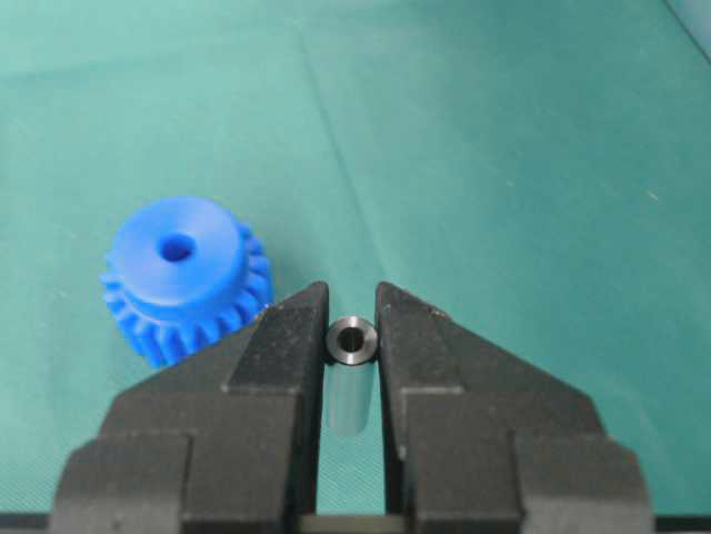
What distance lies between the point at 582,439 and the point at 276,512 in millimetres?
35

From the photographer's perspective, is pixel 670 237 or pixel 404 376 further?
pixel 670 237

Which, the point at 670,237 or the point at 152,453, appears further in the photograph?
the point at 670,237

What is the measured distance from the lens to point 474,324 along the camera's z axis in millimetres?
305

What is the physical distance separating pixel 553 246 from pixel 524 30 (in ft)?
0.477

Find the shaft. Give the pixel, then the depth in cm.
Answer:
(350, 339), 14.7 cm

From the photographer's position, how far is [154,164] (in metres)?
0.350

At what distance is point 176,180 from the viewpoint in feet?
1.131

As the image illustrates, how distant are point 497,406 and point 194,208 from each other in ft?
0.691

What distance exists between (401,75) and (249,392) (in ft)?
1.037

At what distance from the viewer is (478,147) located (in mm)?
358

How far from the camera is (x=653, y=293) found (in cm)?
31.5

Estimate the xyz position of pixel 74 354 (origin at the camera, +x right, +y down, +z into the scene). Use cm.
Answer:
(-11.3, 3.1, 29.6)

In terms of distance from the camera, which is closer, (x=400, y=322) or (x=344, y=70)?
(x=400, y=322)

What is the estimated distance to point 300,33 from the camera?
400mm

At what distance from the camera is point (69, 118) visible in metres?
0.364

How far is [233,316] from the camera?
0.273 m

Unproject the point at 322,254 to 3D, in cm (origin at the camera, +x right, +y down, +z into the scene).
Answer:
(-1.3, -1.1, 32.4)
